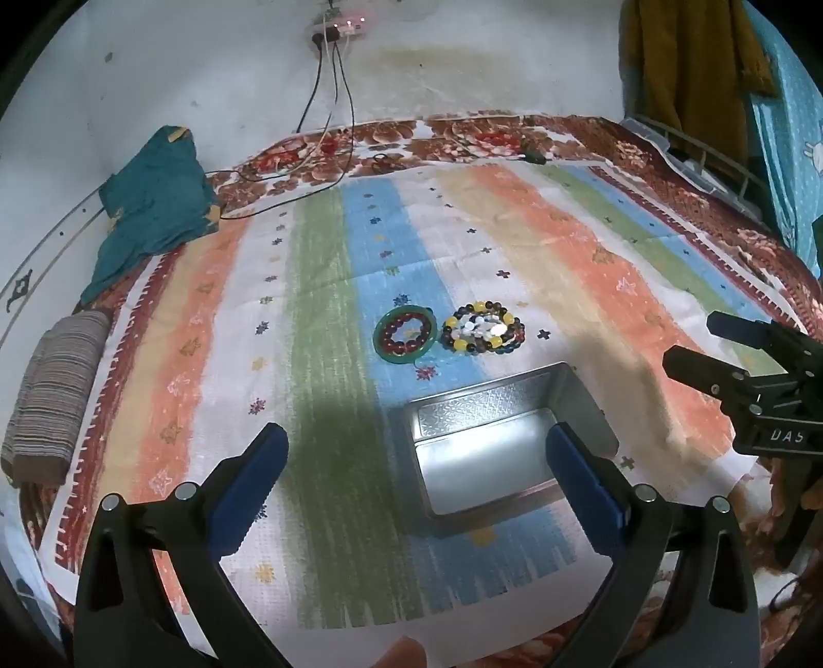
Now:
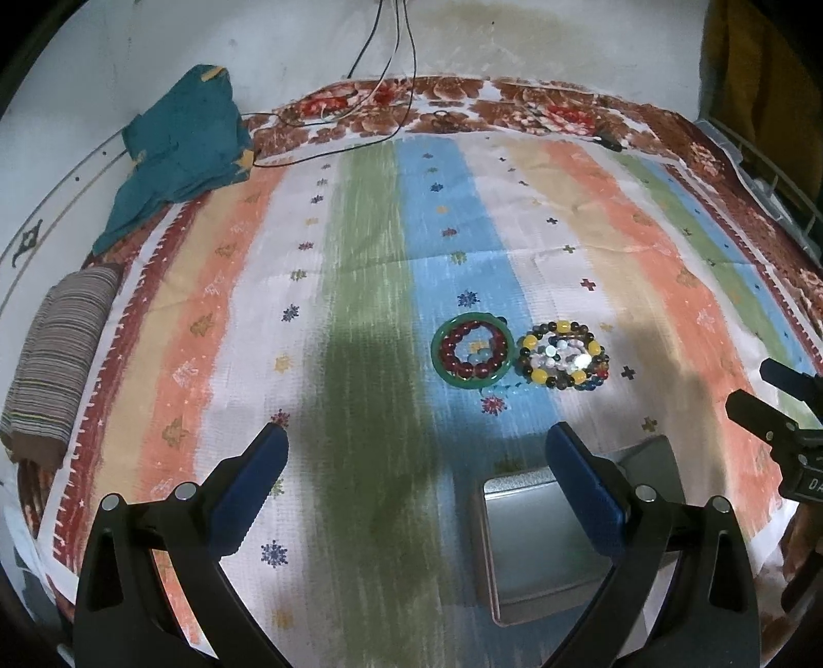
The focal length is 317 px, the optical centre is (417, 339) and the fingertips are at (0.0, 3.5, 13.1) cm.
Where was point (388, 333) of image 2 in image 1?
[339, 332]
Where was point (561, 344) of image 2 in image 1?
[479, 320]
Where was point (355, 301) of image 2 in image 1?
[312, 313]
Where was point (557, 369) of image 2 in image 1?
[474, 337]
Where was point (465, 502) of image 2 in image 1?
[408, 448]
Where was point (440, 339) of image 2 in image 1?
[379, 330]
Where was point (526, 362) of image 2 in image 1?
[448, 335]
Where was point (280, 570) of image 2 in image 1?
[260, 523]
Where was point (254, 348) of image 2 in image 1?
[235, 357]
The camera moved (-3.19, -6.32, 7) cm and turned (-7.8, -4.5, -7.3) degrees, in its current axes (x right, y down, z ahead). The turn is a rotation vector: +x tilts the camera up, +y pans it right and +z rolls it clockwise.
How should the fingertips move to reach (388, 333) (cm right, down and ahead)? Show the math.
Same point in image 1: (339, 332)
Lens distortion: small
With the camera's turn undone = (339, 332) rotated by (7.8, 4.5, 7.3) degrees = (368, 281)
Disparity in y = 281 - 333 = -52 px
Pixels from centre = 281 - 339 = -58 px
Depth = (focal length * move down - pixels from centre * move ahead) / disparity = (317 * (-6.32) - (-58) * 7) / (-52) = (-2003.44 - (-406)) / (-52) = -1597.44 / (-52) = 30.7 cm
Right of the camera = (x - centre x) * depth / focal length = (388 - 417) * 30.7 / 317 = -2.8 cm
Down from the camera = (y - centre y) * depth / focal length = (333 - 339) * 30.7 / 317 = -0.6 cm
From the fingertips = (right, down, depth) - fingertips = (-2.8, -0.6, 30.7) - (0.0, 3.5, 13.1) = (-2.8, -4.1, 17.6) cm
Between the fingers? no
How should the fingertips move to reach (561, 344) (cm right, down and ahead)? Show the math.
Same point in image 1: (479, 320)
Lens distortion: small
With the camera's turn undone = (479, 320) rotated by (7.8, 4.5, 7.3) degrees = (511, 285)
Disparity in y = 285 - 344 = -59 px
Pixels from centre = 285 - 339 = -54 px
Depth = (focal length * move down - pixels from centre * move ahead) / disparity = (317 * (-6.32) - (-54) * 7) / (-59) = (-2003.44 - (-378)) / (-59) = -1625.44 / (-59) = 27.5 cm
Right of the camera ~ 13.6 cm
Down from the camera ~ 0.5 cm
From the fingertips = (right, down, depth) - fingertips = (13.6, 0.5, 27.5) - (0.0, 3.5, 13.1) = (13.6, -3.0, 14.4) cm
Between the fingers? no
